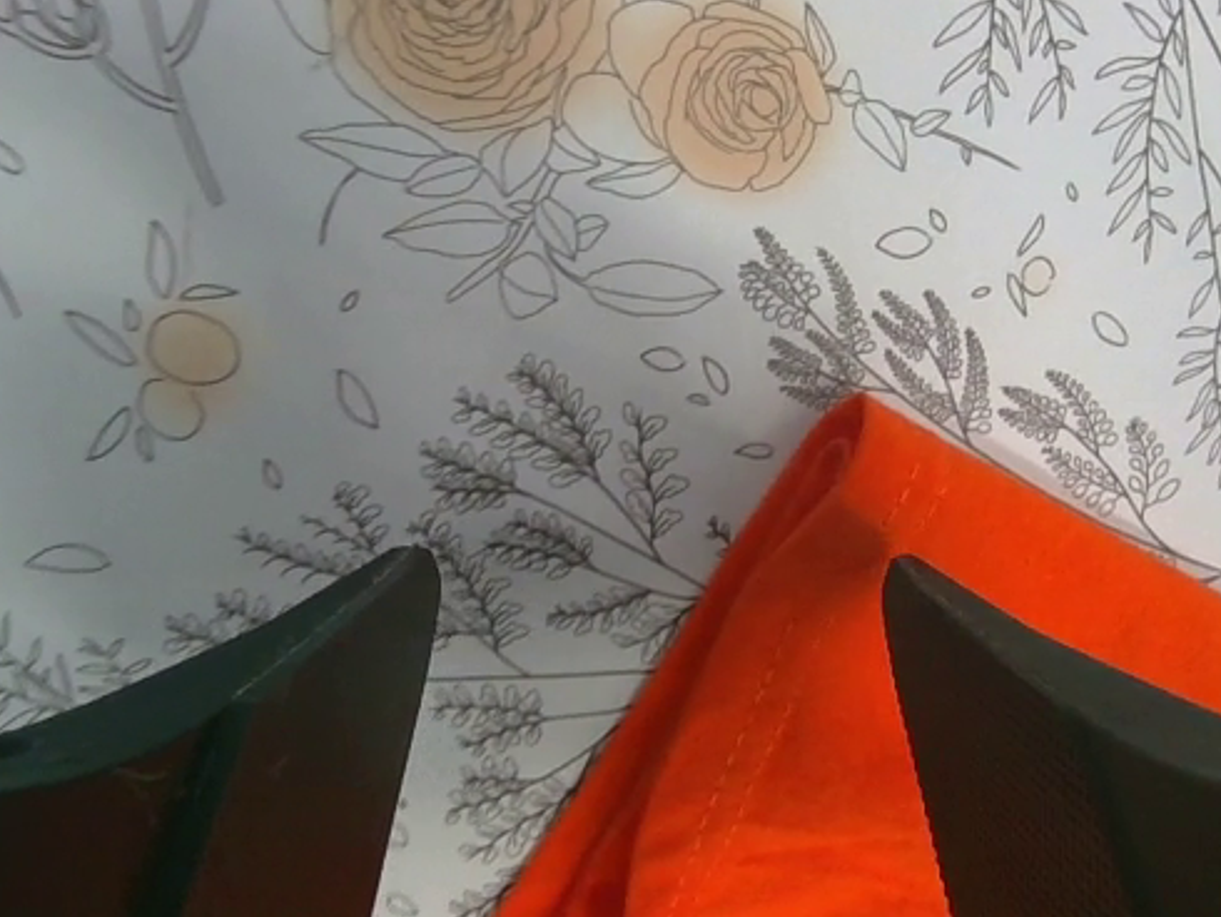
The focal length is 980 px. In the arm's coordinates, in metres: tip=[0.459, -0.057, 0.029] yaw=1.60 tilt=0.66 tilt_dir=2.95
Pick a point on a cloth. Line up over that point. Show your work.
Cloth: at (733, 885)
Spot straight below the gripper: (640, 551)
Error right in the picture ~ 0.016 m
Error up in the picture ~ -0.061 m
Picture right, in the arm's axes = (cos(yaw), sin(yaw)) = (cos(1.60), sin(1.60)) = (-0.029, 1.000)
Picture up, in the arm's axes = (-sin(yaw), cos(yaw)) = (-1.000, -0.029)
Move = error right * picture right + error up * picture up = 0.016 * (-0.029, 1.000) + (-0.061) * (-1.000, -0.029) = (0.061, 0.018) m
Goal = tip + move = (0.459, -0.057) + (0.061, 0.018) = (0.520, -0.039) m
Distance to move = sqrt(0.061**2 + 0.018**2) = 0.064 m
Lined up before moving (within 0.02 m)? 0.064 >= 0.02, so no
